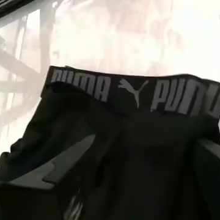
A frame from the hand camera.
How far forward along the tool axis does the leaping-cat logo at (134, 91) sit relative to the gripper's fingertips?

8.5 centimetres.

